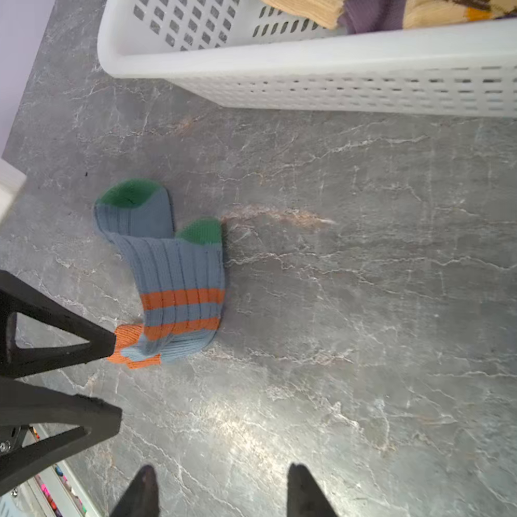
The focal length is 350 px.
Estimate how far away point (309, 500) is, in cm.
8.3
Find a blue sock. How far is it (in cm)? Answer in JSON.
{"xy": [177, 278], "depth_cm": 24.6}
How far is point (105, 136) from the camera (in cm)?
41.0
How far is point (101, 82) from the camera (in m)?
0.432
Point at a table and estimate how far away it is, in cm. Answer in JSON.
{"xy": [419, 364], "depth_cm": 19.4}
